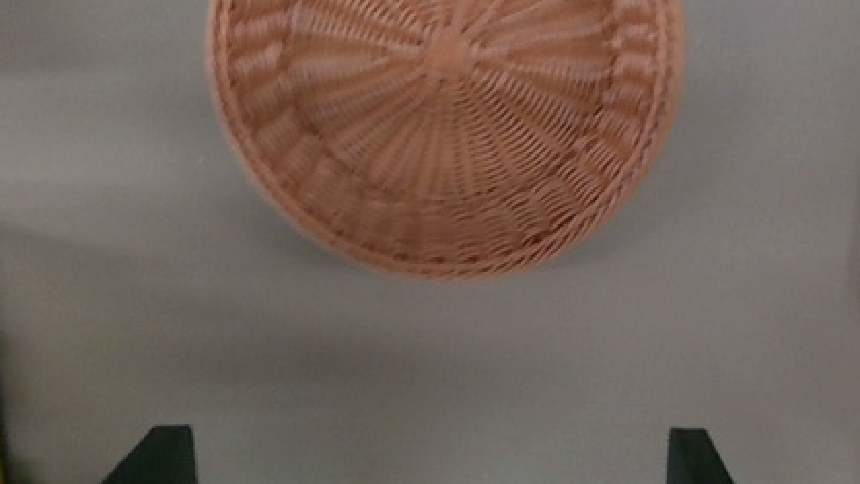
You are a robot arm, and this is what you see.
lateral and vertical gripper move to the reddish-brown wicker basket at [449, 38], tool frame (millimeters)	left: 17 / up: 86
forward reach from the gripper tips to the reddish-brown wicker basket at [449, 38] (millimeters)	377
